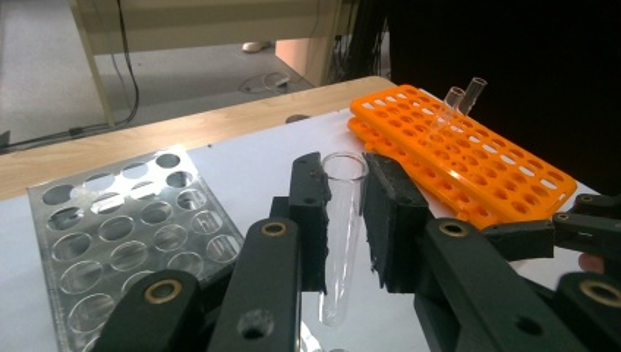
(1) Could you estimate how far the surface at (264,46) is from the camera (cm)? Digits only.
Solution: 242.4
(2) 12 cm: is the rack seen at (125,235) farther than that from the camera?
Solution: Yes
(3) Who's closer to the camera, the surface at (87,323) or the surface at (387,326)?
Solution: surface at (87,323)
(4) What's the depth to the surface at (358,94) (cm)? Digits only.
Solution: 56.9
